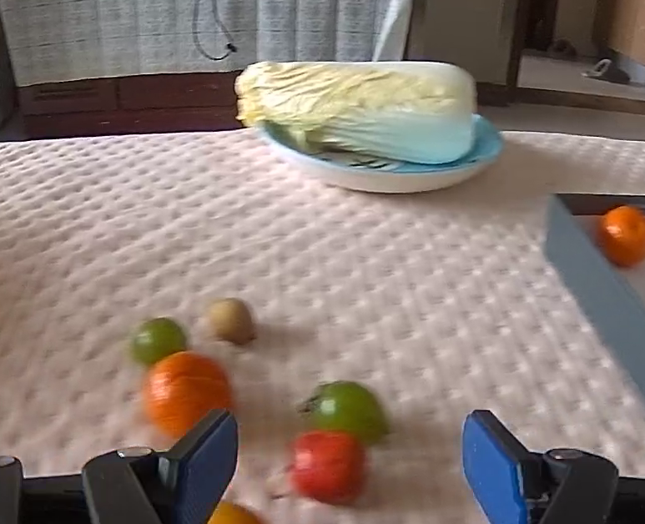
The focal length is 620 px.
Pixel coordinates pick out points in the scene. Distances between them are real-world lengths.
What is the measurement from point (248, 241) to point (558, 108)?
2.35 metres

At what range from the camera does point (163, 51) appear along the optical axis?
169.5cm

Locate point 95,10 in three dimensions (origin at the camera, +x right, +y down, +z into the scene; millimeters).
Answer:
(-658, -725, 1609)

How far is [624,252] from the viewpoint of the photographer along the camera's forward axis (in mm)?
375

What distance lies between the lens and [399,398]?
0.29 meters

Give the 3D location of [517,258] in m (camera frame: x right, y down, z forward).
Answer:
(0.129, -0.003, 0.399)

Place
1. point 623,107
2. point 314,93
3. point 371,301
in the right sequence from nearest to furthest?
point 371,301 < point 314,93 < point 623,107

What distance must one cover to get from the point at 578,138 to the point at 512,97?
5.943 ft

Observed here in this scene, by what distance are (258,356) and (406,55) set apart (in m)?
2.04

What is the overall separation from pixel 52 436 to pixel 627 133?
2.45 metres

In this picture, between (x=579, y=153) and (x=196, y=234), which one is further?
(x=579, y=153)

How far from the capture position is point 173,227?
1.366ft

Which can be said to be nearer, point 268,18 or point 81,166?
point 81,166

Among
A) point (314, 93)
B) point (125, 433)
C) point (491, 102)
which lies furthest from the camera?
point (491, 102)

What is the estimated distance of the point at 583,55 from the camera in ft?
11.00

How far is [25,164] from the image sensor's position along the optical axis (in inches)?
19.75

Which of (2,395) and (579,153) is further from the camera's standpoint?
(579,153)

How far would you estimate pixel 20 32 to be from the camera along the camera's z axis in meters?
1.61

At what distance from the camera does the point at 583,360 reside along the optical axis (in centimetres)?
31.1

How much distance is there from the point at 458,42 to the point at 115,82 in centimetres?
121.3

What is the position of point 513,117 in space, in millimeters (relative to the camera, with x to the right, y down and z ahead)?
(715, -549, 2227)

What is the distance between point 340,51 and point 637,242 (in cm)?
151.1

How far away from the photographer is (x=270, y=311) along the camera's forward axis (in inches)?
13.45
